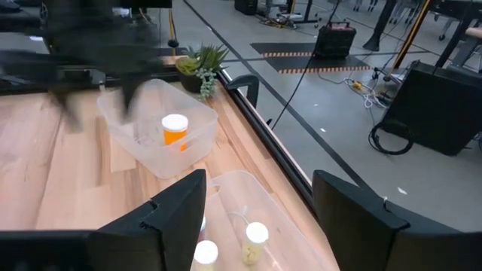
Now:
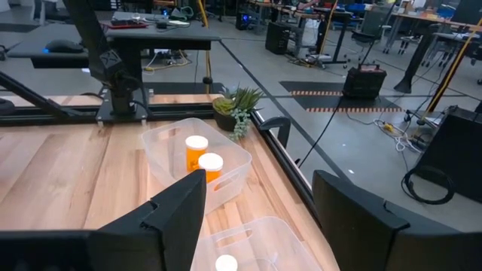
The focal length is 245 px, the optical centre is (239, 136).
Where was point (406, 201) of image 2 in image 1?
[372, 154]
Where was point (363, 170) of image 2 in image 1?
[334, 128]
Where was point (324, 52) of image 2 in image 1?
[296, 11]
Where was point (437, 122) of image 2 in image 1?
[401, 78]
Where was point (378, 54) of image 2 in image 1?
[349, 12]
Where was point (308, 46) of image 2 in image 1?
[279, 5]
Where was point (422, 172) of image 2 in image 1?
[387, 126]
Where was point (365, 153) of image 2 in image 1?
[336, 112]
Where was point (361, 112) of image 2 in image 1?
[332, 72]
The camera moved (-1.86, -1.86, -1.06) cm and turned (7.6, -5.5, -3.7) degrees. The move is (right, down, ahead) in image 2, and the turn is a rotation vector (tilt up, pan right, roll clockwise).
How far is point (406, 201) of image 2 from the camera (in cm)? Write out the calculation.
Same point in image 1: (372, 154)
Lens distortion: small
With the camera's turn undone = (372, 154) rotated by (-7.6, 5.5, 3.7) degrees = (405, 199)
Disparity in y = 199 - 201 = -2 px, too small to triangulate
Estimated depth ~ 174.1 cm
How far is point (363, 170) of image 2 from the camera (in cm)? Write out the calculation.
Same point in image 1: (334, 128)
Lens distortion: small
With the camera's turn undone = (334, 128) rotated by (-7.6, 5.5, 3.7) degrees = (362, 168)
Disparity in y = 168 - 170 = -2 px, too small to triangulate
Estimated depth ~ 200.5 cm
